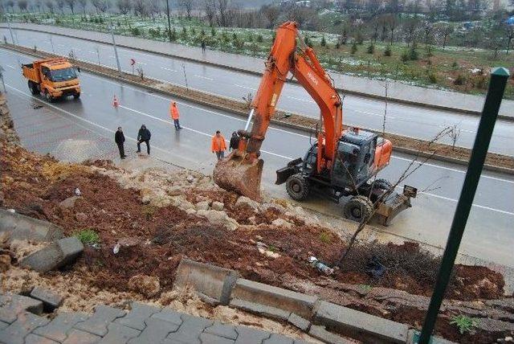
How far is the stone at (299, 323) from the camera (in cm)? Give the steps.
Opposite edges: (288, 317), (309, 327)
Actual size ≈ 29.5 cm
Size in pixels = √((309 - 288)² + (327 - 317)²) = 23 px
Focal length ≈ 430 px
Distance = focal length × actual size / size in pixels = 430 × 29.5 / 23 = 551.5 cm
